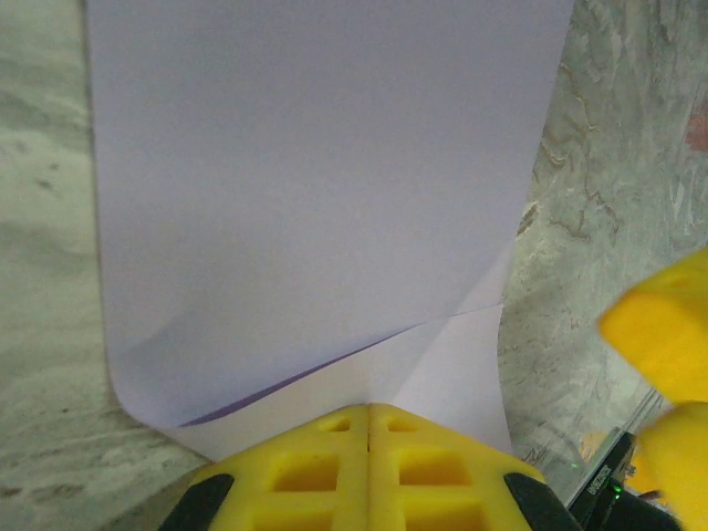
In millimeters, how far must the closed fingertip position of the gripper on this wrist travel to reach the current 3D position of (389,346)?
18

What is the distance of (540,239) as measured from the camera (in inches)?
5.41

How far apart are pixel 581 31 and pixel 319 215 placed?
4.03 inches

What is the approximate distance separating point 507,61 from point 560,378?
0.151 meters

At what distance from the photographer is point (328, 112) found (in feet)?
0.220

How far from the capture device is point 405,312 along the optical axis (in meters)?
0.095

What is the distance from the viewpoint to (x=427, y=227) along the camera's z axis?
0.305 ft

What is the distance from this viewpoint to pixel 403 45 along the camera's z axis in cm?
7.5

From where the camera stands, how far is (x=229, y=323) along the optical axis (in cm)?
6.4

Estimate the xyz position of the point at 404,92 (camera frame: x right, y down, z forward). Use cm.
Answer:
(0.8, -3.1, 7.8)

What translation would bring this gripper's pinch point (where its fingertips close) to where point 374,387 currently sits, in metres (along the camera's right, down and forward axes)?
(0.002, -0.009, 0.000)

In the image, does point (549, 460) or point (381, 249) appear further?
point (549, 460)

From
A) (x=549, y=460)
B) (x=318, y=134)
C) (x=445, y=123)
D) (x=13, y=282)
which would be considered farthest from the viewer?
(x=549, y=460)

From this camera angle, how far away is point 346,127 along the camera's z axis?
7.1 cm

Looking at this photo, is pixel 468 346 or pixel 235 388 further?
pixel 468 346

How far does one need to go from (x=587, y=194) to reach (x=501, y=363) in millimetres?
71

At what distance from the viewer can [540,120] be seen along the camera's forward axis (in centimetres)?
11.7

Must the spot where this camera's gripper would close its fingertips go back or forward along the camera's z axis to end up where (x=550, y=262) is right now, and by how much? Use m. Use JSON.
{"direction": "forward", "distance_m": 0.056}

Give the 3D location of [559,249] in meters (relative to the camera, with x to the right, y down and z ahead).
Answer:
(0.070, -0.006, 0.152)

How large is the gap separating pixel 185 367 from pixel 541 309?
0.427 feet

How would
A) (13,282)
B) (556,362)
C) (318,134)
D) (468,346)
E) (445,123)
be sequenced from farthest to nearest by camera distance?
(556,362)
(468,346)
(445,123)
(318,134)
(13,282)

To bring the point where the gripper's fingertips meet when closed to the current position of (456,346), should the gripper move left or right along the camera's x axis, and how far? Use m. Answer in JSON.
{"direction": "right", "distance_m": 0.024}

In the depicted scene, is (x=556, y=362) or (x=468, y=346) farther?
(x=556, y=362)

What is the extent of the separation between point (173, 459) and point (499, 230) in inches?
3.63

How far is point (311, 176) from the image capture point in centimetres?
6.8

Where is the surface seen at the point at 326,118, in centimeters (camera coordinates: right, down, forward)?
(-0.5, -2.3, 6.7)

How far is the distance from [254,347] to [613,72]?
0.150 metres
